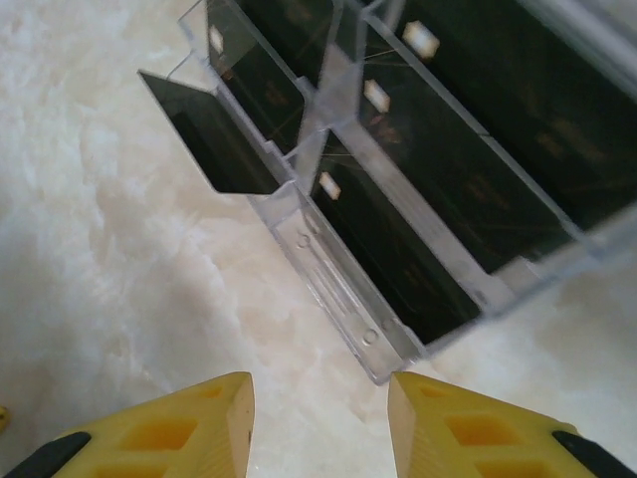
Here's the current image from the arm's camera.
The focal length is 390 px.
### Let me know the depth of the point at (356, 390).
Along the camera's viewing axis, the point at (356, 390) is 19.4 cm out.

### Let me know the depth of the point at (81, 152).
Along the camera's viewing axis, the point at (81, 152) is 26.1 cm out.

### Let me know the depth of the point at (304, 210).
Along the camera's viewing axis, the point at (304, 210) is 21.7 cm out.

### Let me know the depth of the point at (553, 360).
Along the camera's viewing axis, the point at (553, 360) is 17.7 cm out.

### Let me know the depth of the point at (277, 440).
Along the camera's viewing axis, the point at (277, 440) is 19.8 cm out.

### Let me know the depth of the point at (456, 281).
Along the camera's viewing axis, the point at (456, 281) is 12.6 cm out.

